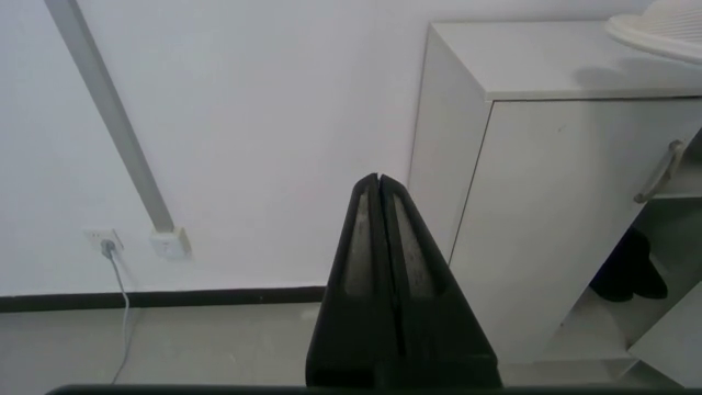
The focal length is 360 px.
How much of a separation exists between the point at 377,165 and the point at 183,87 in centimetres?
37.6

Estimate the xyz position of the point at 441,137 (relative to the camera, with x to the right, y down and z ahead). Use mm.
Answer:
(129, -90, 509)

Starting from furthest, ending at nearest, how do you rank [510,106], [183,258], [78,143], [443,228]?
[183,258]
[78,143]
[443,228]
[510,106]

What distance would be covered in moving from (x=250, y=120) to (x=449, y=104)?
0.361 m

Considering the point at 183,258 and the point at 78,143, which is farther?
the point at 183,258

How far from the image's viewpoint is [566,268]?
533 millimetres

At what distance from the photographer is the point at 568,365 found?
867mm

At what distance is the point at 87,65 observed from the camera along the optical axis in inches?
22.27

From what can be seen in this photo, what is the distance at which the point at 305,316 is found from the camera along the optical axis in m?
0.978

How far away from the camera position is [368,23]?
56.2 cm

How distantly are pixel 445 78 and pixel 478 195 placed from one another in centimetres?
16.6

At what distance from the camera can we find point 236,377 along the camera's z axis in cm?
83.9

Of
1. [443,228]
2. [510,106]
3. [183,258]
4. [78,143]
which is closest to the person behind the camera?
[510,106]

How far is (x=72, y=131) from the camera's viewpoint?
65.7 cm

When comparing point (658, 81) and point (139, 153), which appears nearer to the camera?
point (658, 81)

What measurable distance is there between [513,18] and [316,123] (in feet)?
1.193

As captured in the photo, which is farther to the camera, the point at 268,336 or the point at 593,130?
the point at 268,336

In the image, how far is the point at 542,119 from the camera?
14.25 inches

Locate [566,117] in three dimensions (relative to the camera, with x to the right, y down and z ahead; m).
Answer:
(0.219, -0.084, 0.363)

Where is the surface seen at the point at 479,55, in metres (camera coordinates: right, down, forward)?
(0.154, -0.173, 0.427)

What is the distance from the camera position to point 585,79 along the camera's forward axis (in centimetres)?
36.5

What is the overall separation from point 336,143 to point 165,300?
0.671 metres

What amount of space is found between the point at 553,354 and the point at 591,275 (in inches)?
12.53
